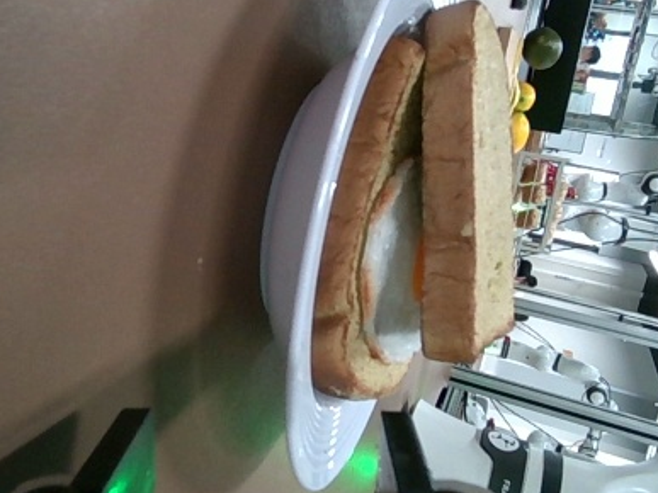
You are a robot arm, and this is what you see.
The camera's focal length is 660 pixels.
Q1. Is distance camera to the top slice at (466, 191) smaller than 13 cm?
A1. no

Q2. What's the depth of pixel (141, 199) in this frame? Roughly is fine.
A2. Looking through the camera, pixel (141, 199) is about 15 cm away.

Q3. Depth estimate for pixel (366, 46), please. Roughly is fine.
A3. In camera coordinates, pixel (366, 46) has a depth of 17 cm.

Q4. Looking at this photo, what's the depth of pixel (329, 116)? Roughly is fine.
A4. Looking through the camera, pixel (329, 116) is about 20 cm away.

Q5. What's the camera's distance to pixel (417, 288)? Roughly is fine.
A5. The camera sees pixel (417, 288) at a depth of 28 cm.

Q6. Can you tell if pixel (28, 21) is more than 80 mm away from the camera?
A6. yes

